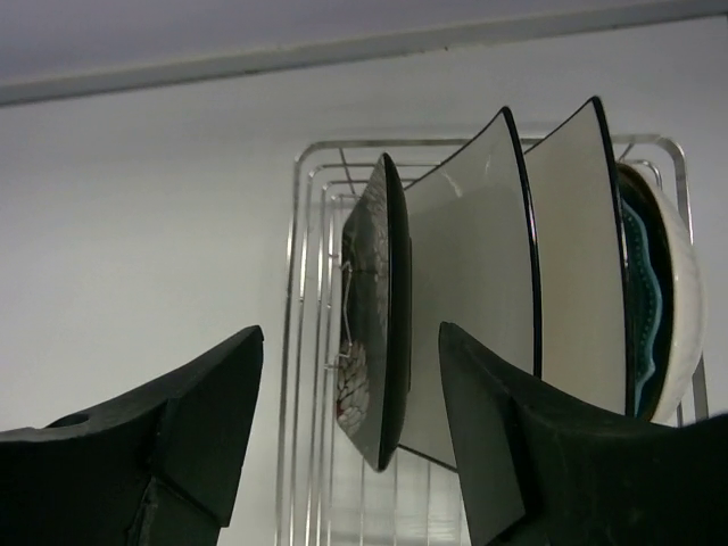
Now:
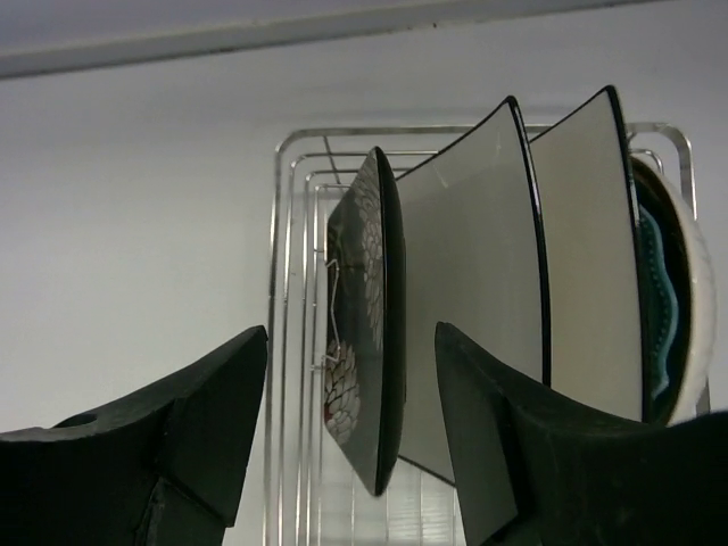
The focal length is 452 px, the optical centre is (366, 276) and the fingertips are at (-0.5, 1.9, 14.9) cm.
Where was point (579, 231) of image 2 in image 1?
[571, 231]
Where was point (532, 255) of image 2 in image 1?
[526, 253]
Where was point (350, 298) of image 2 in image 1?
[362, 300]
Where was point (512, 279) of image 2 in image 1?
[508, 277]
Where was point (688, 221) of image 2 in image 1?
[671, 219]
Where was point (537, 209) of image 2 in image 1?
[530, 211]
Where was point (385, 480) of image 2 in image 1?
[386, 456]
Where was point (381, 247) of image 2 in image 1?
[387, 247]
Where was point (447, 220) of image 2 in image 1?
[451, 225]
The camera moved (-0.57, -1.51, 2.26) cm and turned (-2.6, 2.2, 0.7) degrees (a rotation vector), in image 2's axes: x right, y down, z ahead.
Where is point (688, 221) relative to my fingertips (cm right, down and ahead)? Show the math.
In image 1: (671, 219)
Lens distortion: small
With the camera's turn undone = (671, 219) rotated by (2.6, -2.2, -0.7) degrees = (648, 196)
Parallax in x = 648 - 688 = -40 px
Pixels from centre = 648 - 366 = 282 px
Depth = (focal length * move right - pixels from centre * move ahead) / parallax = (452 * (-0.57) - 282 * 2.26) / (-40) = (-257.64 - 637.32) / (-40) = -894.96 / (-40) = 22.4 cm
Right of the camera ≈ 16.2 cm
Down from the camera ≈ -2.8 cm
From the fingertips = (right, down, depth) - fingertips = (16.2, -2.8, 22.4) - (-0.5, 1.9, 14.9) = (16.7, -4.7, 7.5) cm
If I closed now, would that point be between the fingertips? no
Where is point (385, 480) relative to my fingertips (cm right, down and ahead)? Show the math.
In image 1: (386, 456)
Lens distortion: small
With the camera's turn undone = (386, 456) rotated by (2.6, -2.2, -0.7) degrees = (370, 432)
Parallax in y = 432 - 480 = -48 px
Pixels from centre = 432 - 276 = 156 px
Depth = (focal length * move down - pixels from centre * move ahead) / parallax = (452 * (-1.51) - 156 * 2.26) / (-48) = (-682.52 - 352.56) / (-48) = -1035.08 / (-48) = 21.6 cm
Right of the camera = (x - centre x) * depth / focal length = (385 - 366) * 21.6 / 452 = 0.9 cm
Down from the camera = (y - centre y) * depth / focal length = (480 - 276) * 21.6 / 452 = 9.7 cm
From the fingertips = (right, down, depth) - fingertips = (0.9, 9.7, 21.6) - (-0.5, 1.9, 14.9) = (1.4, 7.8, 6.7) cm
If I closed now, would that point be between the fingertips? no
